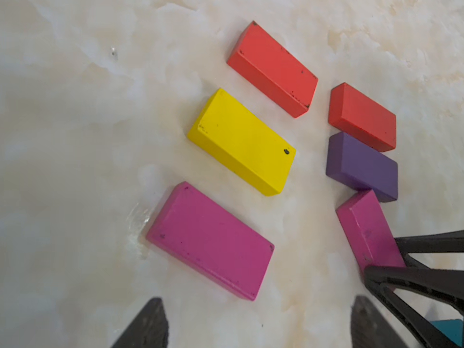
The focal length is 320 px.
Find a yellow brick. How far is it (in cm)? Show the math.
Pixel: (241, 142)
Edges: (201, 110), (287, 175)
Apparent size = sqrt((287 - 201)^2 + (175 - 110)^2) = 108 px
Physical size ≈ 6.1 cm
Depth = focal length * physical size / apparent size = 320 * 6.1 / 108 = 18.1 cm
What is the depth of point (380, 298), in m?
0.20
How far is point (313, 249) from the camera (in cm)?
20.4
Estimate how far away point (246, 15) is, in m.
0.23
